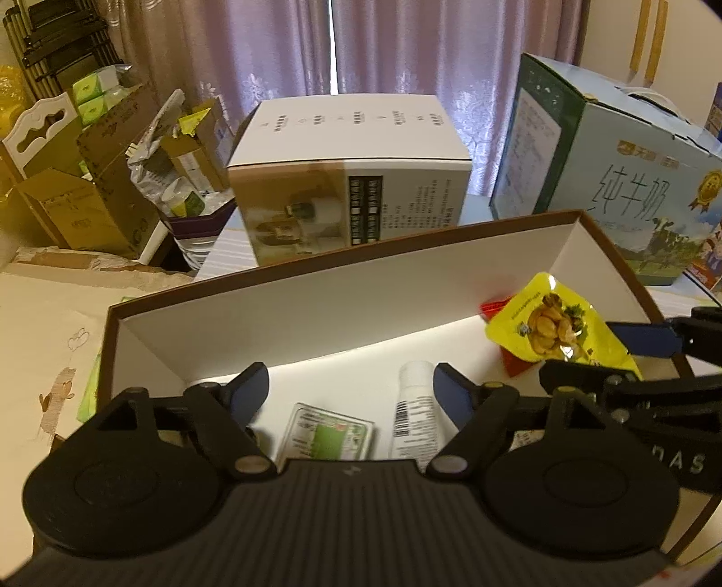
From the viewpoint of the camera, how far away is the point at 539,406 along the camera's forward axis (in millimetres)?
79

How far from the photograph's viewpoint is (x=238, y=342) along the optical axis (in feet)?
0.762

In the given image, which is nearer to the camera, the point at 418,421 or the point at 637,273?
the point at 418,421

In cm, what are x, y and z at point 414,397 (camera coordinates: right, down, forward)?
(4.5, 8.0, 23.9)

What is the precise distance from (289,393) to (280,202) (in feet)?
0.496

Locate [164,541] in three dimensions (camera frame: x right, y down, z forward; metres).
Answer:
(-0.031, 0.041, 0.036)

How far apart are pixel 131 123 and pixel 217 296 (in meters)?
0.894

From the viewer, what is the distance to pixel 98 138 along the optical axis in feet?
1.946

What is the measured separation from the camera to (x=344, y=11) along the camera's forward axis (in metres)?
0.802

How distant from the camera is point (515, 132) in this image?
0.939 ft

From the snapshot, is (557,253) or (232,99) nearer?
(557,253)

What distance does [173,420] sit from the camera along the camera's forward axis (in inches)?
3.12

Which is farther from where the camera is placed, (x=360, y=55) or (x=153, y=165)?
(x=360, y=55)

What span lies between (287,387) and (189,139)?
0.671 metres

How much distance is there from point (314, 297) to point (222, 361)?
3.97 inches

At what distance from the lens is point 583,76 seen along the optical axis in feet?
0.641

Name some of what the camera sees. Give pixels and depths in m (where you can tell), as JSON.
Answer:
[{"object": "white tube", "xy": [415, 402], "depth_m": 0.235}, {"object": "brown box", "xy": [316, 265], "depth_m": 0.193}, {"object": "red packet", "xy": [492, 308]}, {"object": "white carton", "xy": [348, 198], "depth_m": 0.248}]

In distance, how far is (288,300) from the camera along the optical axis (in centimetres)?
20.8
